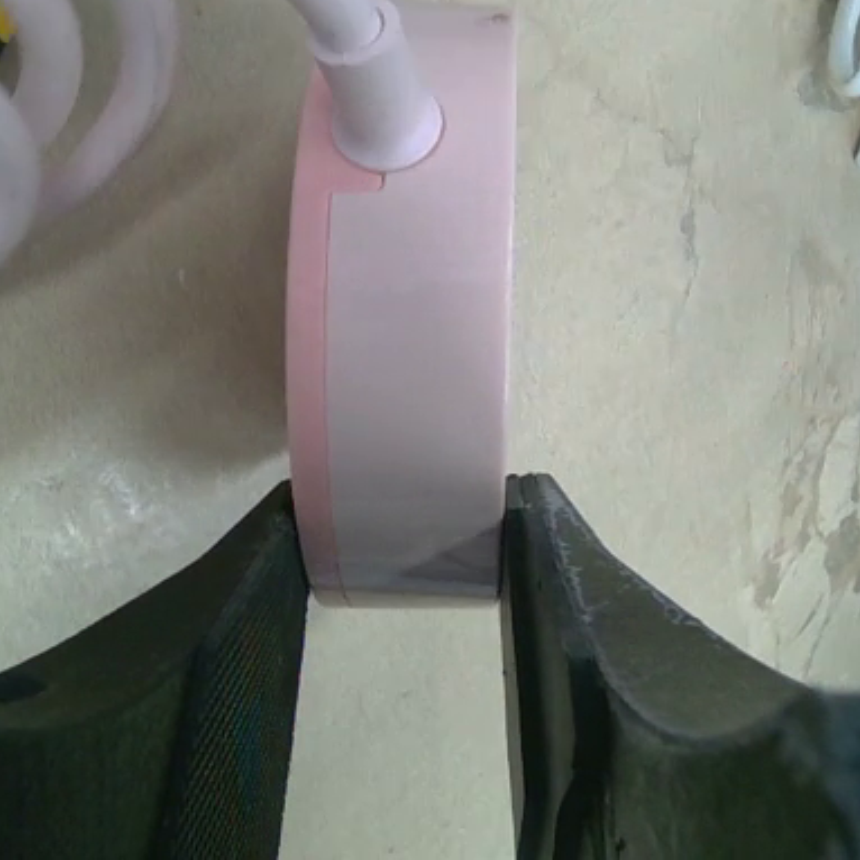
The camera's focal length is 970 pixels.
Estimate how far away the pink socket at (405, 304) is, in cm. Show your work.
Physical size: about 2.6 cm
Opposite edges: (287, 301), (507, 307)
Size in the image = sqrt((507 - 287)^2 + (307 - 301)^2) = 220 px
Distance = focal length * physical size / size in the image = 970 * 2.6 / 220 = 11.5 cm
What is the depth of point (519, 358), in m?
0.249
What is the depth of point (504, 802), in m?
0.264
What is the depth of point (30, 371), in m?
0.177
